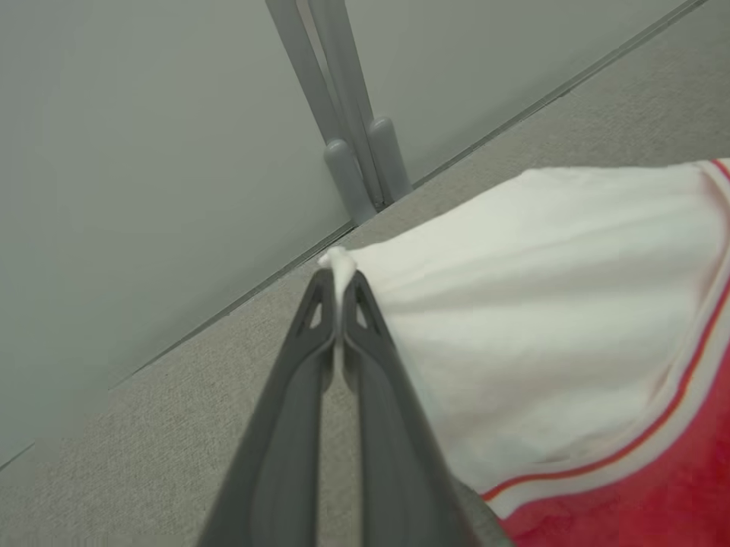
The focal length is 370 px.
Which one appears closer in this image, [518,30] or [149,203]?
[149,203]

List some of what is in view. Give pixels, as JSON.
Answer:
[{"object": "white sleeve", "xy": [563, 319]}]

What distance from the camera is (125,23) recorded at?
309 mm

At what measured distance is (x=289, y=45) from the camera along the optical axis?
40.1 cm

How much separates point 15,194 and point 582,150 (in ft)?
1.72

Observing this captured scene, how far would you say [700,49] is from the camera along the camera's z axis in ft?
0.93

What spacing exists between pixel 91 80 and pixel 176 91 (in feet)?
0.26

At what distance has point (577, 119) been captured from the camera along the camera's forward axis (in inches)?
10.94

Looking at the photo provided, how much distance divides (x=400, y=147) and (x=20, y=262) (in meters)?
0.54

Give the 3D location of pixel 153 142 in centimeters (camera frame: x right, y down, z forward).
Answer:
(-23.9, -14.9, 39.0)

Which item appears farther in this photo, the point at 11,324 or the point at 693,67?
the point at 11,324

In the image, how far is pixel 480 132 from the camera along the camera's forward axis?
2.114 ft

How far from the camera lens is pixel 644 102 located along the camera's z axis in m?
0.26

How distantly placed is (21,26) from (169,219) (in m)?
0.24

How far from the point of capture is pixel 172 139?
0.40 meters

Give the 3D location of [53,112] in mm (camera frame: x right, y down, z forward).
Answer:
(-305, -158, 321)

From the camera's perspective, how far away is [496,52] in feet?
1.79

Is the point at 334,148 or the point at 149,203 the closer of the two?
the point at 149,203
